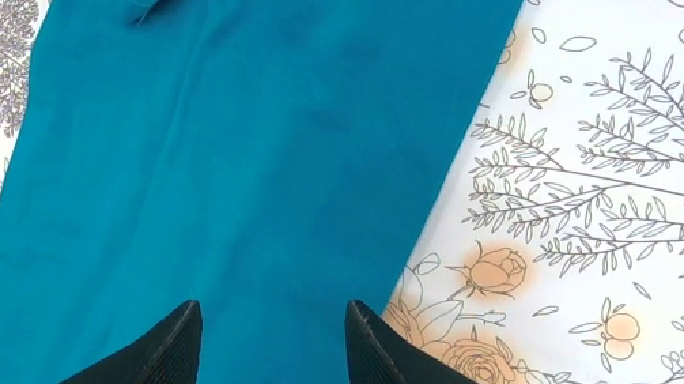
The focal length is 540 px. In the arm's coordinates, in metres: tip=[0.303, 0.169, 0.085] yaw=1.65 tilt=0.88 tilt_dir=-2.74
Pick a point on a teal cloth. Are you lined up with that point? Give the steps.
Teal cloth: pixel (259, 81)
Spot straight below the gripper: (337, 282)
Gap right in the picture ≈ -0.032 m
Gap up in the picture ≈ 0.081 m
Picture right, in the arm's axes = (cos(yaw), sin(yaw)) = (cos(1.65), sin(1.65)) = (-0.079, 0.997)
Picture up, in the arm's axes = (-sin(yaw), cos(yaw)) = (-0.997, -0.079)
Move = gap right × picture right + gap up × picture up = -0.032 × (-0.079, 0.997) + 0.081 × (-0.997, -0.079) = (-0.078, -0.038) m
New position = tip + move = (0.303, 0.169) + (-0.078, -0.038) = (0.225, 0.131) m
Distance to move = √((-0.078)² + (-0.038)²) = 0.087 m
Lined up (within 0.02 m)? 0.087 ≥ 0.02, so no
